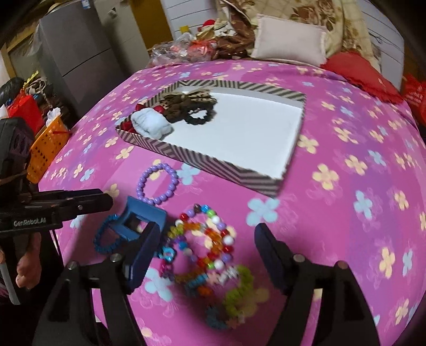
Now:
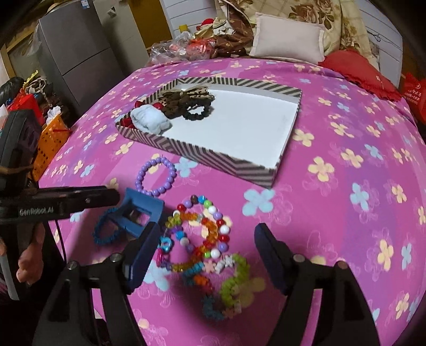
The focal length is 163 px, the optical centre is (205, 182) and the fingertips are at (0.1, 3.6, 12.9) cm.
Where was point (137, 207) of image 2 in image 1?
[138, 216]
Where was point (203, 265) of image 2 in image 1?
[207, 277]
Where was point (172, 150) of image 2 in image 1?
[174, 156]
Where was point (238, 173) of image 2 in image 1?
[243, 182]
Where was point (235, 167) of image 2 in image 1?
[240, 176]
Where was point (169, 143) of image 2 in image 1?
[171, 149]
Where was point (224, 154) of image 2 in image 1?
[228, 163]
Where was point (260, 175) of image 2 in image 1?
[265, 184]
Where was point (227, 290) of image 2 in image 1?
[231, 301]
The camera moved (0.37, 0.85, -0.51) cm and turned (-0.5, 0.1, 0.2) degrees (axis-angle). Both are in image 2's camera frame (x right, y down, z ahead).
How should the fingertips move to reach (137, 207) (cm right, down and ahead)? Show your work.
Same point in image 1: (138, 216)
Lens distortion: small
Corrected for the turn = (138, 216) rotated by (0.5, -0.1, -0.2) degrees = (138, 215)
Parallax in y = 215 - 207 = 8 px, too small to triangulate
Estimated depth ≈ 17.6 cm
Right of the camera ≈ -7.9 cm
Down from the camera ≈ 2.9 cm
From the fingertips = (right, down, depth) - fingertips = (-7.9, 2.9, 17.6) - (0.1, 3.6, 12.9) = (-8.0, -0.7, 4.7) cm
Between the fingers? no
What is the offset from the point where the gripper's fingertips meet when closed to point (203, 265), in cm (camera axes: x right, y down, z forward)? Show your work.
Same point in image 1: (207, 277)
Lens distortion: too large to triangulate
Estimated depth ≈ 13.8 cm
Right of the camera ≈ -0.2 cm
Down from the camera ≈ 7.8 cm
From the fingertips = (right, down, depth) - fingertips = (-0.2, 7.8, 13.8) - (0.1, 3.6, 12.9) = (-0.3, 4.2, 0.9) cm
Between the fingers? no
